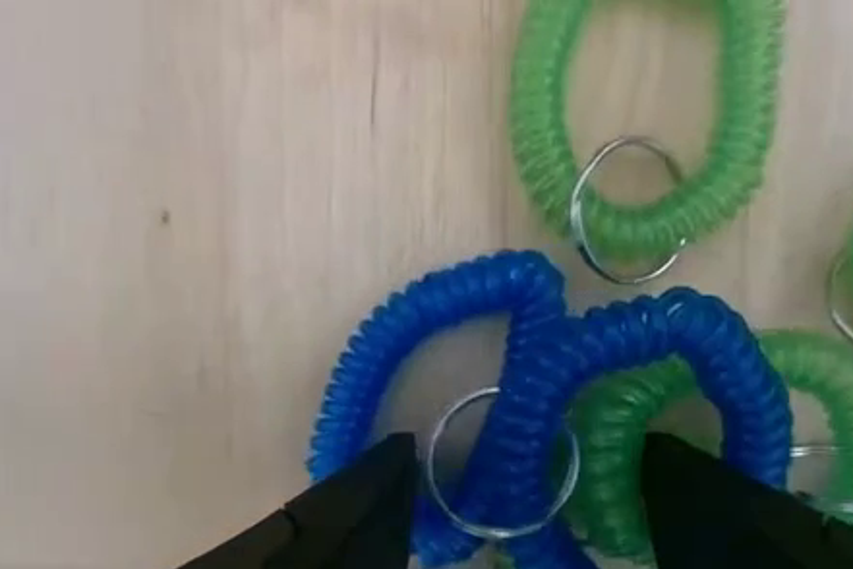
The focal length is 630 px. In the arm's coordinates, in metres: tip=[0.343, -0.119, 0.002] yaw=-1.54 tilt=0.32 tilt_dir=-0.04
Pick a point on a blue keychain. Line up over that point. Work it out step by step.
Blue keychain: at (600, 341)
Where the gripper would land: (512, 463)
Gap right in the image: about 0.012 m
Gap up in the image: about 0.021 m
Image right, in the arm's axes = (cos(yaw), sin(yaw)) = (cos(-1.54), sin(-1.54)) = (0.031, -1.000)
Image up, in the arm's axes = (-sin(yaw), cos(yaw)) = (1.000, 0.031)
Move = gap right * image right + gap up * image up = 0.012 * (0.031, -1.000) + 0.021 * (1.000, 0.031) = (0.021, -0.011) m
New position = tip + move = (0.343, -0.119) + (0.021, -0.011) = (0.364, -0.130) m
Distance to move = sqrt(0.021^2 + (-0.011)^2) = 0.024 m
Lined up before the move (within 0.02 m)? 0.024 >= 0.02, so no
